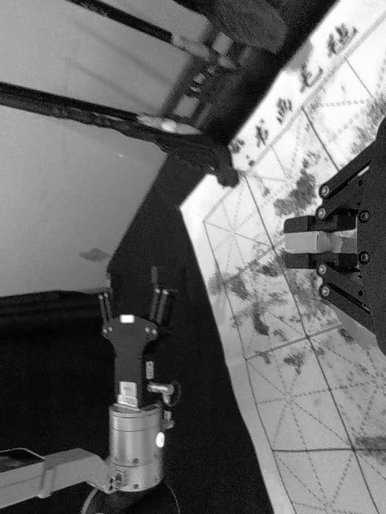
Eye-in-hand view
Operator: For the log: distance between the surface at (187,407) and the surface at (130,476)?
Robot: Best guess: 0.195 m.
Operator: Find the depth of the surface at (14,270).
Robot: The camera is 0.758 m from the surface at (14,270).
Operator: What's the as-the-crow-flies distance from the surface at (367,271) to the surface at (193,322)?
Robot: Around 0.395 m.
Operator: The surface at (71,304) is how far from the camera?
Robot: Estimated at 0.905 m.
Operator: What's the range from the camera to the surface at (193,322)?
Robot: Maybe 0.478 m.
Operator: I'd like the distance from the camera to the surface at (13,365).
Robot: Maybe 0.797 m.
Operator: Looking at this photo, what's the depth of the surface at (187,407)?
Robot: It's about 0.492 m away.
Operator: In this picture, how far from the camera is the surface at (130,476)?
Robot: Roughly 0.305 m from the viewpoint.
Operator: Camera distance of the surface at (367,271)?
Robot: That's 0.098 m.
